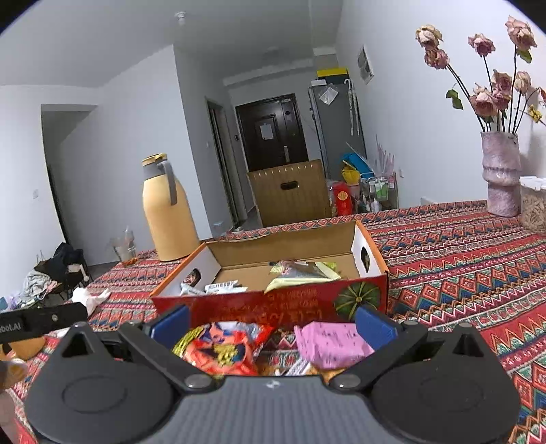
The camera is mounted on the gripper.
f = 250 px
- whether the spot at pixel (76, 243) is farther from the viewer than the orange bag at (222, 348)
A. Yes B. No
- A
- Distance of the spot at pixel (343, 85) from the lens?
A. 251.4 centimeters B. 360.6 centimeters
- A
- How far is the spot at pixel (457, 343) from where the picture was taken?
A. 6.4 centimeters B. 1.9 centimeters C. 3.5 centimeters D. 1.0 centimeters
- A
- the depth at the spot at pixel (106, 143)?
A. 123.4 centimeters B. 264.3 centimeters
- B
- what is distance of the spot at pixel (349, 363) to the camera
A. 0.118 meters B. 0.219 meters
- B
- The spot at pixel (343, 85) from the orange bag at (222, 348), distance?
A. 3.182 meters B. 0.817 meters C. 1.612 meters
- A
